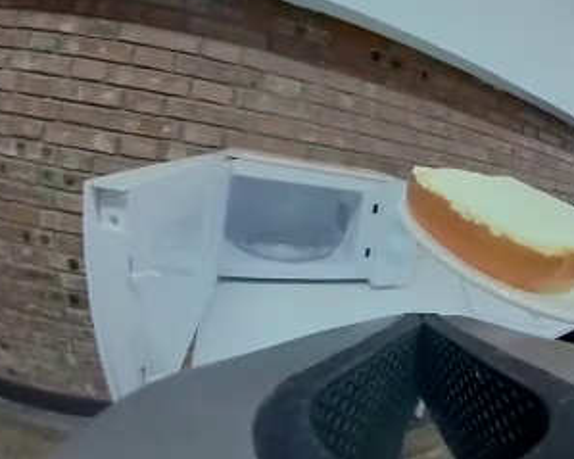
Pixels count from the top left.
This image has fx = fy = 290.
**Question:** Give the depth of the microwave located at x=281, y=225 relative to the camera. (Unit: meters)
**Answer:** Somewhere near 0.671 m.

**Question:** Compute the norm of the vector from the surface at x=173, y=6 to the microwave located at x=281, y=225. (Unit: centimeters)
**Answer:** Approximately 67.4 cm.

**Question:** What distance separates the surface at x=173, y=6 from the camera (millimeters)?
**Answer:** Around 714 mm.

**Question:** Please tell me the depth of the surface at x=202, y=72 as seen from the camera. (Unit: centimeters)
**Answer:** 77.6 cm from the camera.

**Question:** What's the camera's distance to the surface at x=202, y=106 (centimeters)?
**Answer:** Looks like 80.4 cm.

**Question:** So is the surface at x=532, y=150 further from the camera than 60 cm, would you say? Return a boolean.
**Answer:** true

